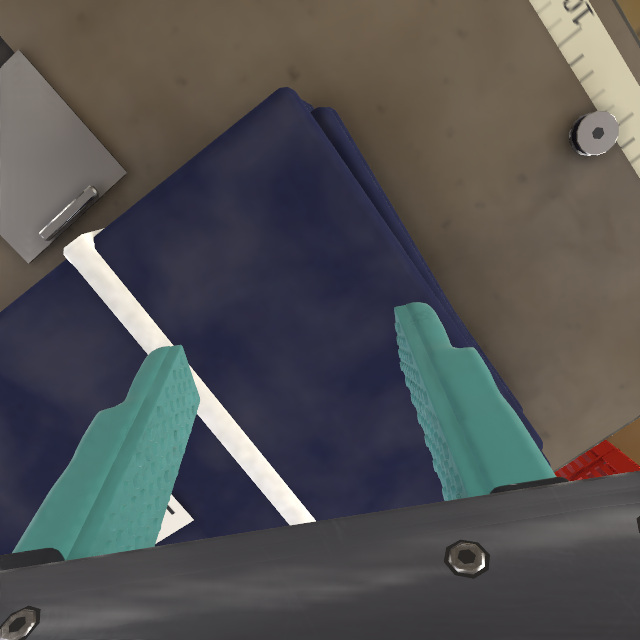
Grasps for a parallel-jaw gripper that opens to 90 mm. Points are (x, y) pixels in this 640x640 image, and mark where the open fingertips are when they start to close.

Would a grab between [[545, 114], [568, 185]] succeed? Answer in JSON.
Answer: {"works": false, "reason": "slips"}

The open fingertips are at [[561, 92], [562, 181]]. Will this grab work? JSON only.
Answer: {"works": false, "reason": "slips"}

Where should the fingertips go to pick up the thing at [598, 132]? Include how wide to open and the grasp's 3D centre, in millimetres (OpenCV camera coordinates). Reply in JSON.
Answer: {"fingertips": [[589, 178], [590, 88]], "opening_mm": 43, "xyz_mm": [137, -94, 264]}

